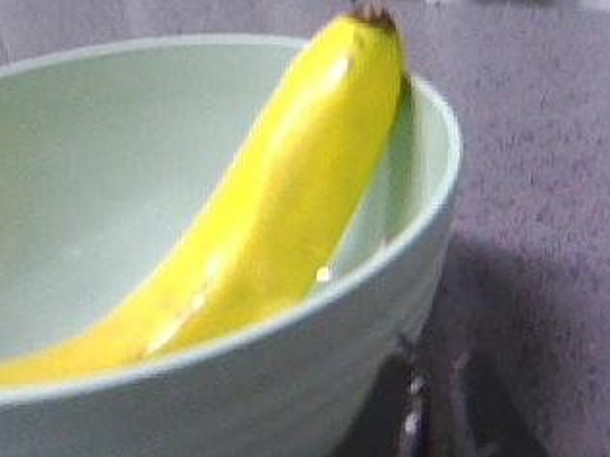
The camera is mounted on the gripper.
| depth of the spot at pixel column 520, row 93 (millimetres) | 507 |
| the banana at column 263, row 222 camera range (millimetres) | 289 |
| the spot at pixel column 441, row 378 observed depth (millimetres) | 103 |
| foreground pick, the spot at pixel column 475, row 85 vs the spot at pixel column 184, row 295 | spot at pixel column 184, row 295 |
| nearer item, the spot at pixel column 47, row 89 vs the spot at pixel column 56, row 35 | spot at pixel column 47, row 89 |
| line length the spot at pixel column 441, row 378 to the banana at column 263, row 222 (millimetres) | 189 |
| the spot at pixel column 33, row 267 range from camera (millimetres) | 351 |
